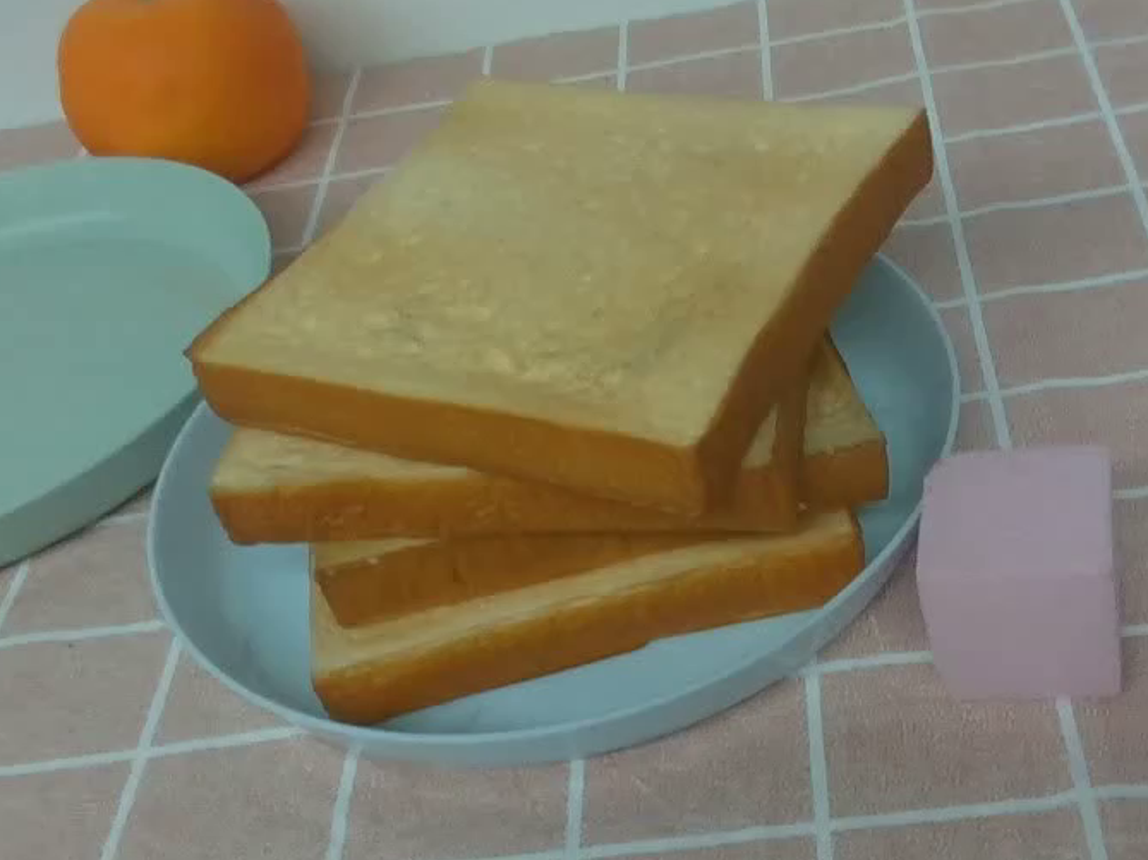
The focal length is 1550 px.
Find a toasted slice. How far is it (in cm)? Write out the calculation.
Location: (433, 656)
Endpoints: (313, 663), (849, 578)
Apparent size = √((849 − 313)² + (663 − 578)²) = 543 px
Real size ≈ 12.6 cm
Depth = focal length × real size / apparent size = 1550 × 12.6 / 543 = 36.0 cm
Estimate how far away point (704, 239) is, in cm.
36.3
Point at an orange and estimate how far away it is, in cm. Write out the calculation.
Location: (182, 60)
Endpoints: (59, 72), (308, 72)
Apparent size = 308 − 59 = 249 px
Real size ≈ 8.7 cm
Depth = focal length × real size / apparent size = 1550 × 8.7 / 249 = 54.2 cm
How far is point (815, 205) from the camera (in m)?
0.367
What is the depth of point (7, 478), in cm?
47.4
